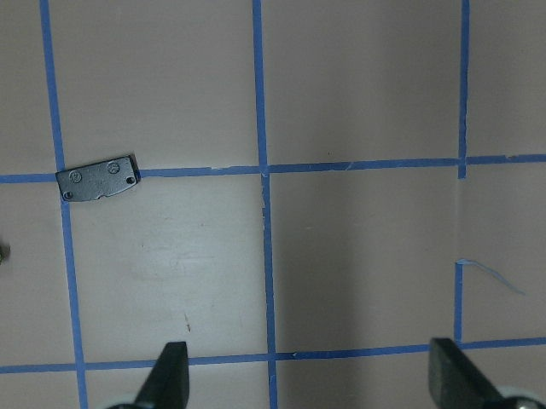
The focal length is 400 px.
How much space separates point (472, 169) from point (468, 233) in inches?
3.11

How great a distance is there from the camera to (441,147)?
0.481 m

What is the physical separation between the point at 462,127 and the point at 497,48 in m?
0.101

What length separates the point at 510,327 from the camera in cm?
51.4

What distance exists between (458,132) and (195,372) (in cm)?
44.3

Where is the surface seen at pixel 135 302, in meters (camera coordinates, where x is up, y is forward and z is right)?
(-0.119, 0.490, -0.174)

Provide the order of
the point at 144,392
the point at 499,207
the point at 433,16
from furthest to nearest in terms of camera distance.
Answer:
the point at 499,207, the point at 433,16, the point at 144,392

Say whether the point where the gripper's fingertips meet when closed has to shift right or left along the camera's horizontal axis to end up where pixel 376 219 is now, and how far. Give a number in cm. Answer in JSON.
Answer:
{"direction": "right", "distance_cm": 11.3}

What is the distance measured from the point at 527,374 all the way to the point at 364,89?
0.433 m

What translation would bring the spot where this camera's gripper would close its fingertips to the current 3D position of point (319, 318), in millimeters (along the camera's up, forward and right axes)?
(-85, 342, 44)

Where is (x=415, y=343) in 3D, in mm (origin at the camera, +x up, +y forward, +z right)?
(-178, 511, 181)

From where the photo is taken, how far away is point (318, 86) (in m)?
0.467

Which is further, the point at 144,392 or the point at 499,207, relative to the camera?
the point at 499,207

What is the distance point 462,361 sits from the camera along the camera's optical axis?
0.409 ft

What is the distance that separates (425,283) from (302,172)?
21.1 cm

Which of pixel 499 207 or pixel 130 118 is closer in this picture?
pixel 130 118

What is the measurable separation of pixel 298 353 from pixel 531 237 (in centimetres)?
33.0

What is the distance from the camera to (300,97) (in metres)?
0.467

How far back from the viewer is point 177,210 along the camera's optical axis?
1.569 feet

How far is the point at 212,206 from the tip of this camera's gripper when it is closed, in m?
0.336

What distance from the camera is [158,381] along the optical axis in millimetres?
117

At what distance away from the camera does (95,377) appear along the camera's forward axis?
0.500 metres

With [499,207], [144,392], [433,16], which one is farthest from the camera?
[499,207]

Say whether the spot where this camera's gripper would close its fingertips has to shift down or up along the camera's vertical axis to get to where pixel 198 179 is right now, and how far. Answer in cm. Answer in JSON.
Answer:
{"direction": "up", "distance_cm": 9.0}

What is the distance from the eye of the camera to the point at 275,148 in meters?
0.474

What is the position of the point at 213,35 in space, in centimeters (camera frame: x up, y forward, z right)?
(19.7, 45.5, -7.1)

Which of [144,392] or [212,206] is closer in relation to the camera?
[144,392]
